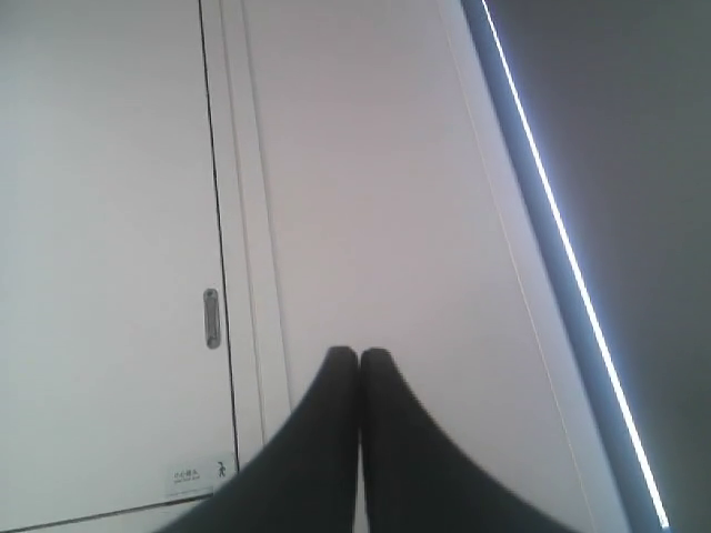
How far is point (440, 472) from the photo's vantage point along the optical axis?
2.82 inches

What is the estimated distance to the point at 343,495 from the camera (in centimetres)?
7.3

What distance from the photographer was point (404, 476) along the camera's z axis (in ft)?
0.232

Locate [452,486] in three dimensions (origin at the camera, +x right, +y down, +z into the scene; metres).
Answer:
(0.012, 0.030, 0.068)

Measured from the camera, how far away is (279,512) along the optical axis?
2.48 inches

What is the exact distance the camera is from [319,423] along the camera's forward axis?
0.086 m

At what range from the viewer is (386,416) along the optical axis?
88 mm

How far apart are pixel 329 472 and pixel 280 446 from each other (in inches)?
0.40

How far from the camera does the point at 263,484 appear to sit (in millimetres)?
70

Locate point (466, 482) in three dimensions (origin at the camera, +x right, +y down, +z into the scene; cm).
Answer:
(1.4, 3.0, 6.9)

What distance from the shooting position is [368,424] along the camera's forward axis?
0.094 meters

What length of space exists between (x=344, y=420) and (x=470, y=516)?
0.031 m

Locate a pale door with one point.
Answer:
(111, 222)

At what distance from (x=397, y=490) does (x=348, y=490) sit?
1.4cm
